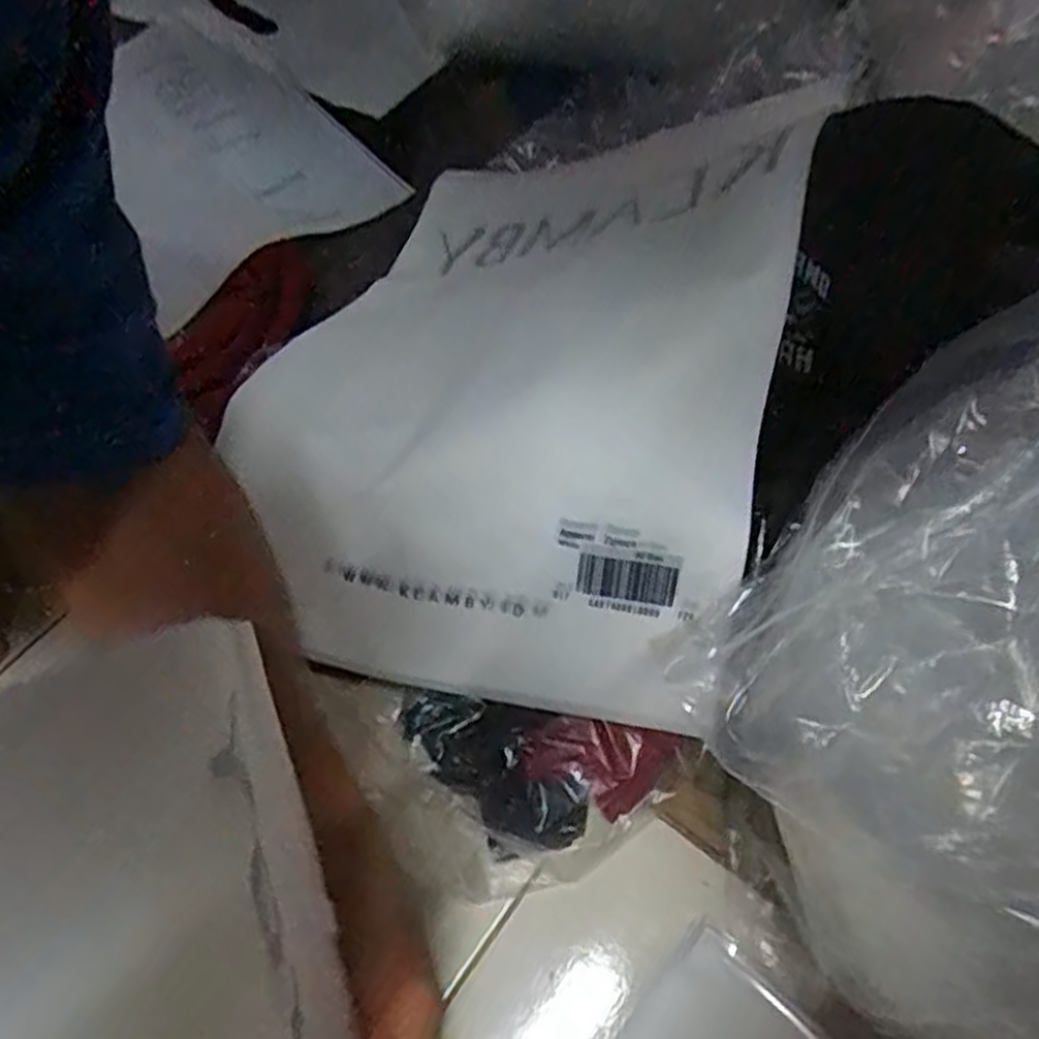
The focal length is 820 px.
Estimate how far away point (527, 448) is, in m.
0.403
